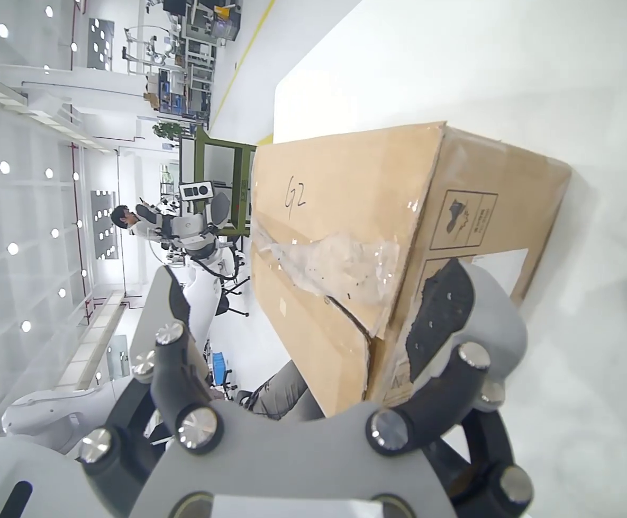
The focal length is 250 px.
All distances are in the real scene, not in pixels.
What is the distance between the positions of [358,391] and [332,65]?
0.56 meters

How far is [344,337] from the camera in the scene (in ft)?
0.64

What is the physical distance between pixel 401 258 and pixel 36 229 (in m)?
7.17

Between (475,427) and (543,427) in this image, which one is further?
(543,427)

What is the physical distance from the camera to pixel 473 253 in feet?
0.51

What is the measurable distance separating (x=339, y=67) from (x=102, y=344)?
7.12 metres

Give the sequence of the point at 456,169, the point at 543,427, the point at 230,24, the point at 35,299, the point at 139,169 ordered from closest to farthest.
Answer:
the point at 456,169 → the point at 543,427 → the point at 230,24 → the point at 35,299 → the point at 139,169

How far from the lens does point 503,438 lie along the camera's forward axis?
0.07m

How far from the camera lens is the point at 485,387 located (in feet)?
0.23

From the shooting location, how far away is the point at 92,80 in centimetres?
485.1

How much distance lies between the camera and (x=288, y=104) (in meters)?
0.65

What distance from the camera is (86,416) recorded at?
1.573 feet

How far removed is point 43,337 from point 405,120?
709.9cm

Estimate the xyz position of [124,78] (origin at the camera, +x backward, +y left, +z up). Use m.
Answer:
(-5.020, 4.131, 3.931)

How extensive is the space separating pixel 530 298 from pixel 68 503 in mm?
624

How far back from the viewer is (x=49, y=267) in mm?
4821

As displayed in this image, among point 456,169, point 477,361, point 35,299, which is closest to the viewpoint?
point 477,361

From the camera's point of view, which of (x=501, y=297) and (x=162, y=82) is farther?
(x=162, y=82)

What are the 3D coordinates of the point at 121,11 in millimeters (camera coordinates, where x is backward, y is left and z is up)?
(-4522, 3957, 5110)

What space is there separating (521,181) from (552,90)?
0.12m

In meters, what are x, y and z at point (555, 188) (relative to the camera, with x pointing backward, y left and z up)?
(-0.177, -0.178, 0.051)

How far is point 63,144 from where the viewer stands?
5435mm

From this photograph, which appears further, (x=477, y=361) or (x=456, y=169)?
(x=456, y=169)
